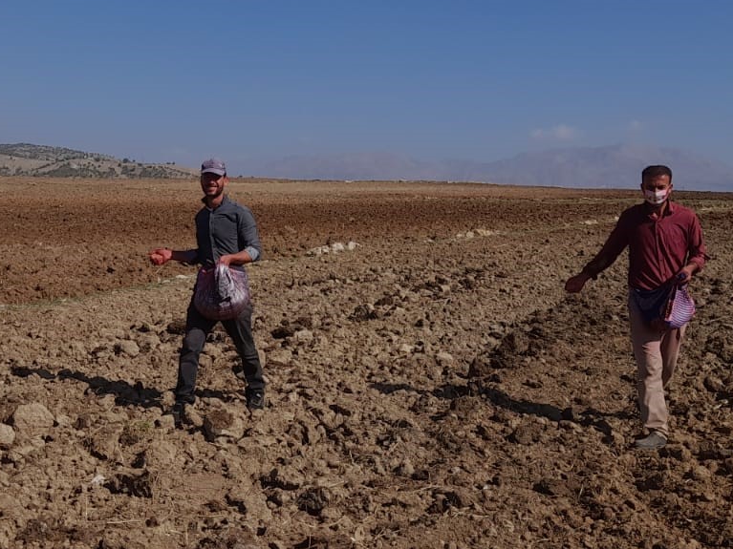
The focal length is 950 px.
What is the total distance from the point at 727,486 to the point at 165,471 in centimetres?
343

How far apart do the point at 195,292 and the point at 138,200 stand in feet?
114

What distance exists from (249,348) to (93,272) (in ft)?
27.7

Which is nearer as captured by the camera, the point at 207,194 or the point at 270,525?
the point at 270,525

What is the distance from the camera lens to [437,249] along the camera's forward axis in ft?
60.0

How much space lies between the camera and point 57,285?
13.0 m

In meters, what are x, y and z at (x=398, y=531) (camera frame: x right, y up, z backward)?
(0.17, -1.43, -5.28)

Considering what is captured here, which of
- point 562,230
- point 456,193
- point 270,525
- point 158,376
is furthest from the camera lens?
point 456,193

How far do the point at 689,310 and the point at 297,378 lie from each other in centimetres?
325

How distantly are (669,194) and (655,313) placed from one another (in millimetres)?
779

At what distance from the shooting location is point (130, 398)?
7.41 meters

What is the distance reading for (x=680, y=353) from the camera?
29.5ft

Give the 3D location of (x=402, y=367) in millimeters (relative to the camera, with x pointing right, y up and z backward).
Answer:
(320, -840, -8626)

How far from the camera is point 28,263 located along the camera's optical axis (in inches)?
609

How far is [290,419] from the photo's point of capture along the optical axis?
22.9ft

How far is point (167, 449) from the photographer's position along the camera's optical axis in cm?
622

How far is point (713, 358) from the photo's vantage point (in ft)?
28.4

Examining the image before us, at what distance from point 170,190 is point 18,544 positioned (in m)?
48.4

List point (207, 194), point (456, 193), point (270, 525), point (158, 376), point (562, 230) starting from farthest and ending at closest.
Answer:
1. point (456, 193)
2. point (562, 230)
3. point (158, 376)
4. point (207, 194)
5. point (270, 525)

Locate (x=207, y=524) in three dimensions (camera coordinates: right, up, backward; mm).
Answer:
(-905, -1426, -5329)

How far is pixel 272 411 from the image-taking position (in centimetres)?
712

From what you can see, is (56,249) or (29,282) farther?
(56,249)

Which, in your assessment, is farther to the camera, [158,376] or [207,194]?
[158,376]
